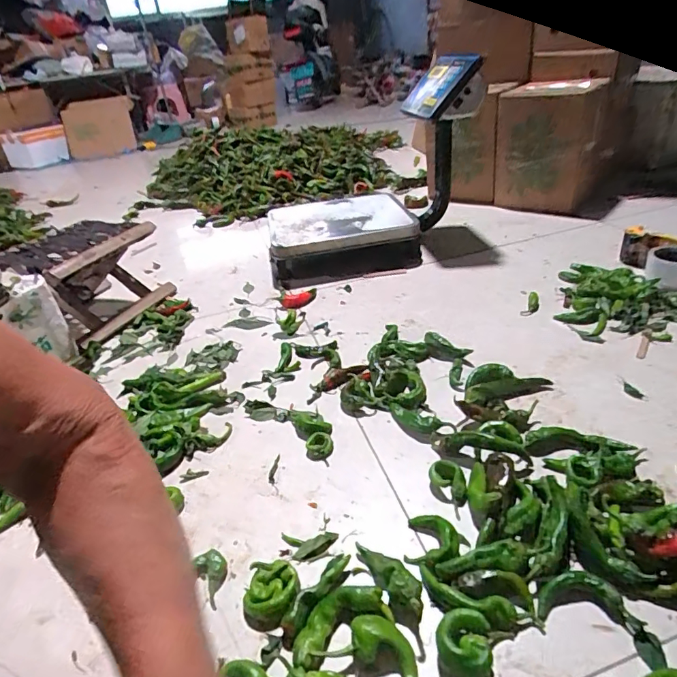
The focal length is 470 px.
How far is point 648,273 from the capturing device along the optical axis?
0.875 meters

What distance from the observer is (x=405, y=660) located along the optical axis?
1.281 ft

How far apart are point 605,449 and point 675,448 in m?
0.083

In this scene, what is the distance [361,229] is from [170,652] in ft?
3.018

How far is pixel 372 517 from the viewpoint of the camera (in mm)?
528

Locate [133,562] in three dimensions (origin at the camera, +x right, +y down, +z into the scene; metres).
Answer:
(-0.111, 0.121, 0.254)

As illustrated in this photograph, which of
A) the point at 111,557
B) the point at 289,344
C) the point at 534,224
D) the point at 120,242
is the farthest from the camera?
the point at 534,224

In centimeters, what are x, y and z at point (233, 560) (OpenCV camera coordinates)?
(-11.2, 23.7, 50.4)

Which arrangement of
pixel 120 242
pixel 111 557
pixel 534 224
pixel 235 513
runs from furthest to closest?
pixel 534 224
pixel 120 242
pixel 235 513
pixel 111 557

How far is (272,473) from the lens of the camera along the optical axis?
1.972 feet

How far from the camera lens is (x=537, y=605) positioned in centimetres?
42.3

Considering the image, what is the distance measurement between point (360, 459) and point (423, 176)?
4.301 feet

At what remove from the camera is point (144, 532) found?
0.268m

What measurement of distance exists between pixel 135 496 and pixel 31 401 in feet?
0.260

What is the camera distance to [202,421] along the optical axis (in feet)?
2.292

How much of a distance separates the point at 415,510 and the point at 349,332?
15.65 inches

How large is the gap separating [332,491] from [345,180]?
124.2 cm

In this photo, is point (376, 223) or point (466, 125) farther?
point (466, 125)

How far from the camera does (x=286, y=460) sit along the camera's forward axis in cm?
61.2

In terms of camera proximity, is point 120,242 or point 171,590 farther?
point 120,242

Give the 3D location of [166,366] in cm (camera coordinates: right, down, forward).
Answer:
(-30.9, 5.1, 84.7)

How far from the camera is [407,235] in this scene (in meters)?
1.049

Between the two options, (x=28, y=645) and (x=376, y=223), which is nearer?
(x=28, y=645)
